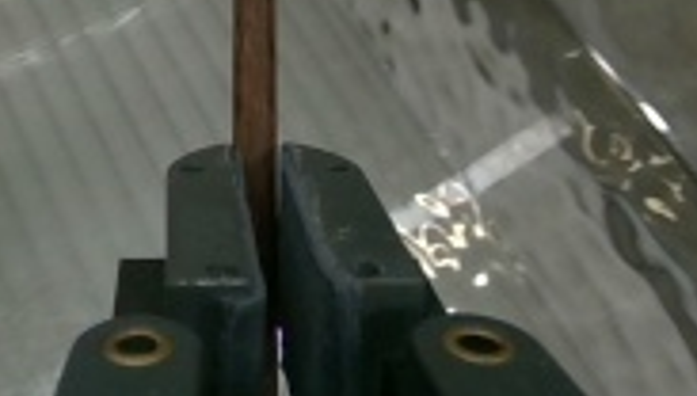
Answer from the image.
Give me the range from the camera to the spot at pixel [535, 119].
0.210 meters

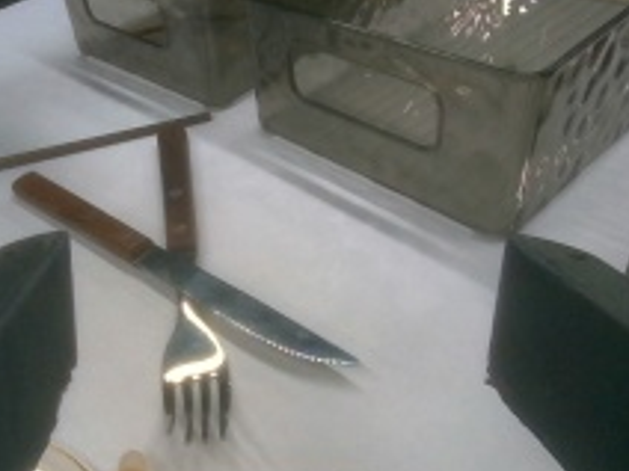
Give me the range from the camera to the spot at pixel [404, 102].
0.306 meters

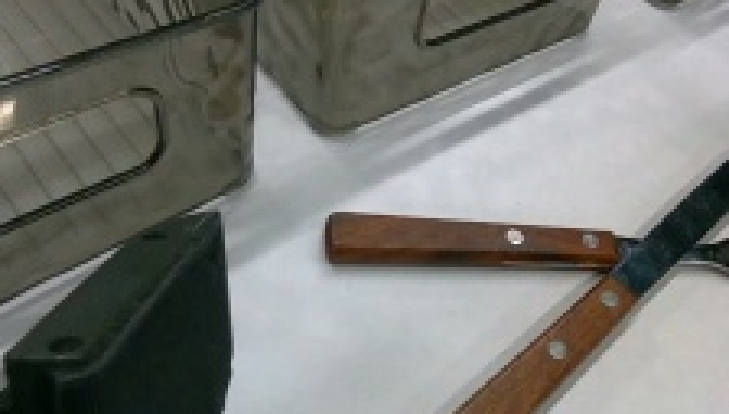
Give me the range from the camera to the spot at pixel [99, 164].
0.240 meters

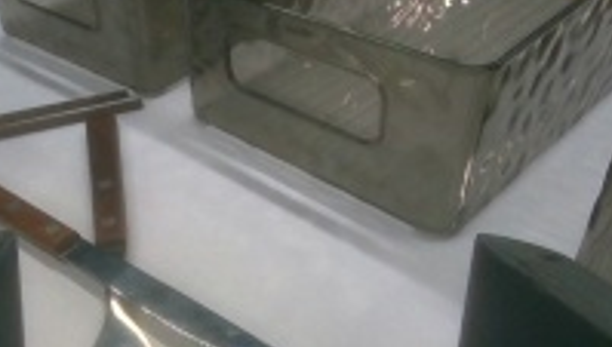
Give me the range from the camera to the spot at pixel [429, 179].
0.267 meters

